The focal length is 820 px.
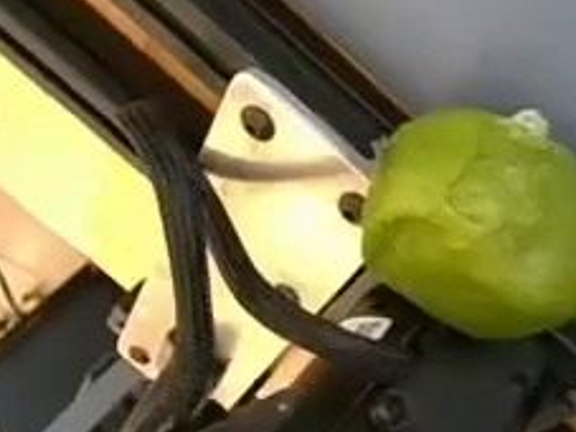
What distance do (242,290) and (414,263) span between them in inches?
2.02

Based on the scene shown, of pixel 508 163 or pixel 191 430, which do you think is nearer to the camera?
pixel 508 163

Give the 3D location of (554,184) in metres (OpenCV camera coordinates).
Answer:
(0.055, -0.007, 0.165)

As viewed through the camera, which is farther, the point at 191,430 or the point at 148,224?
the point at 148,224

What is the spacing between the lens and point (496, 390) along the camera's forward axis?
174 mm

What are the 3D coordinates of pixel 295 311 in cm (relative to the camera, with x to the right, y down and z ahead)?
(0.2, 2.3, 19.9)

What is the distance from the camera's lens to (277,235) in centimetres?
24.0

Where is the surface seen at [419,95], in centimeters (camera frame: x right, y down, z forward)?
(3.2, -2.9, 20.2)

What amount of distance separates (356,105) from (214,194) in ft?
0.156

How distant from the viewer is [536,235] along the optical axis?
162 mm

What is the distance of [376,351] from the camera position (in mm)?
190

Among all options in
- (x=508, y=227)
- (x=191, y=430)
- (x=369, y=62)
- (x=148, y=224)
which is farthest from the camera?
(x=148, y=224)

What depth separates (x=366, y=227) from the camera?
177mm

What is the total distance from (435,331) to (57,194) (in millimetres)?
209

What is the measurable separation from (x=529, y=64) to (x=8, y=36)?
0.544 feet

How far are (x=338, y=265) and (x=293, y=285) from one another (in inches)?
0.92

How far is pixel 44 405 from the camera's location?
2.137 m

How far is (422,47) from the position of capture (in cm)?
19.2

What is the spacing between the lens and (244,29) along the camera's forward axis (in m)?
0.210

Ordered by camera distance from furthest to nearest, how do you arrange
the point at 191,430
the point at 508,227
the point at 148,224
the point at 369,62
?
1. the point at 148,224
2. the point at 369,62
3. the point at 191,430
4. the point at 508,227

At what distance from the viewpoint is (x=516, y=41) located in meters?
0.176

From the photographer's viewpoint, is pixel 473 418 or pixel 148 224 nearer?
pixel 473 418

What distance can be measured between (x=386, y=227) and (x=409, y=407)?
38mm
